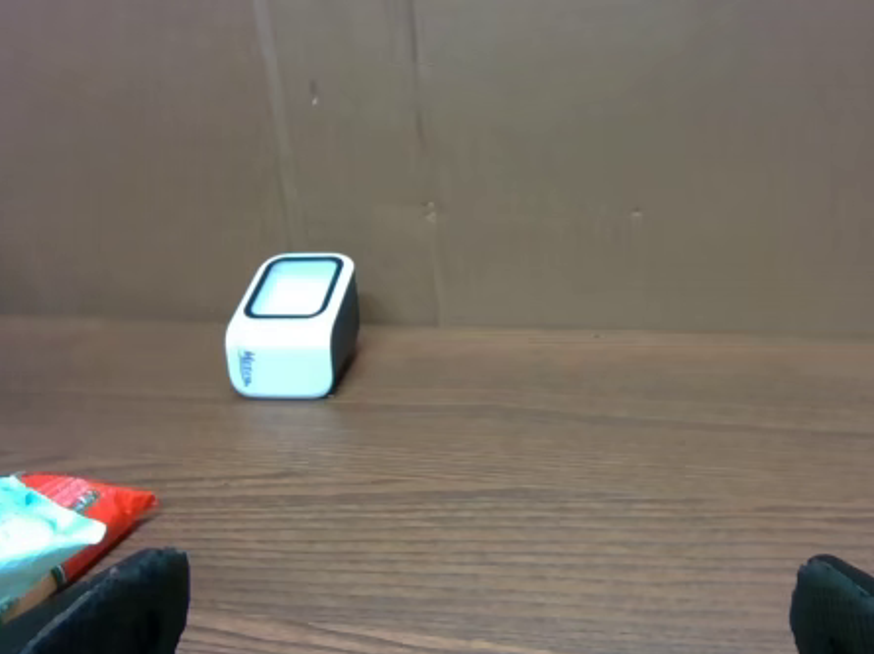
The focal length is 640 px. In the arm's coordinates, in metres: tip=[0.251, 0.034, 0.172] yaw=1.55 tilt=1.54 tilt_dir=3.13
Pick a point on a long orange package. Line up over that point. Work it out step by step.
Long orange package: at (110, 503)
Spot straight below the gripper: below the picture
Error right in the picture ~ -0.234 m
Error up in the picture ~ 0.222 m
Picture right, in the arm's axes = (cos(yaw), sin(yaw)) = (cos(1.55), sin(1.55)) = (0.021, 1.000)
Picture up, in the arm's axes = (-sin(yaw), cos(yaw)) = (-1.000, 0.021)
Move = error right * picture right + error up * picture up = -0.234 * (0.021, 1.000) + 0.222 * (-1.000, 0.021) = (-0.227, -0.229) m
New position = tip + move = (0.251, 0.034) + (-0.227, -0.229) = (0.024, -0.195) m
Length of the move = sqrt((-0.227)**2 + (-0.229)**2) = 0.322 m
Already lined up (within 0.02 m)? 0.322 >= 0.02, so no
